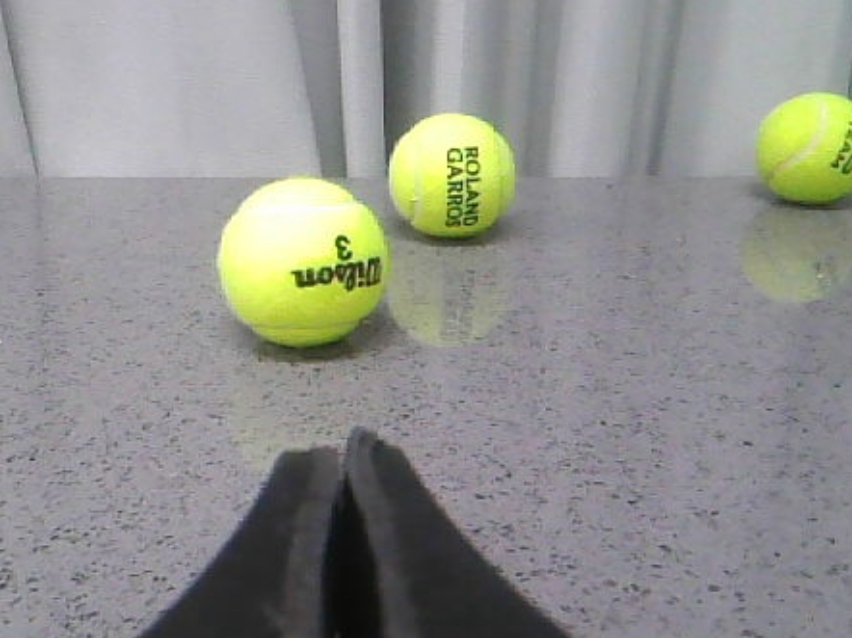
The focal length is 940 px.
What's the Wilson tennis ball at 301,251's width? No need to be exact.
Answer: 7 cm
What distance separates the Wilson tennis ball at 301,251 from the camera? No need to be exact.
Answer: The camera is 35 cm from the Wilson tennis ball at 301,251.
